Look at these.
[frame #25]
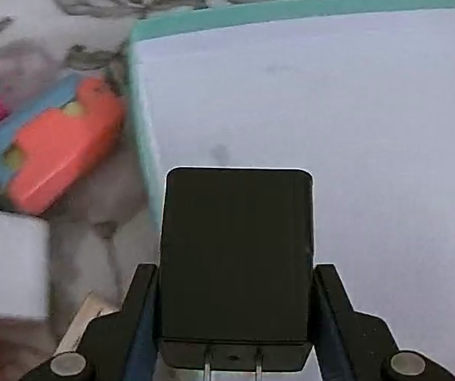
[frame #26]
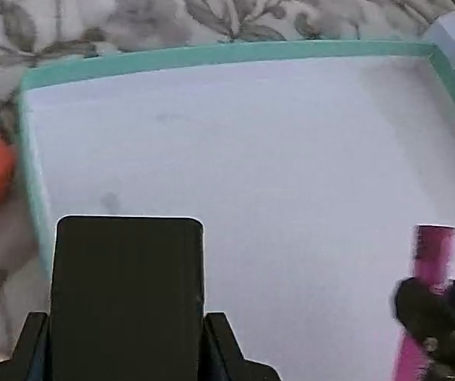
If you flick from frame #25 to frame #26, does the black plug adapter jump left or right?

left

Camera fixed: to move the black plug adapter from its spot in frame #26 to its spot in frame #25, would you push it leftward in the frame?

no

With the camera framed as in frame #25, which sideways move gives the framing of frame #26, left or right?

right

